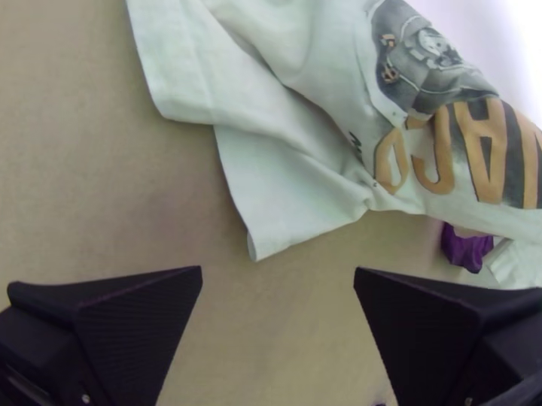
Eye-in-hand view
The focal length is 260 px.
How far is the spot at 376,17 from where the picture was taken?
0.130m.
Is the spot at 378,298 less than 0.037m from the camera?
No.
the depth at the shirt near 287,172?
0.181m.
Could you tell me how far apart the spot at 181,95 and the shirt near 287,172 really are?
0.089m.
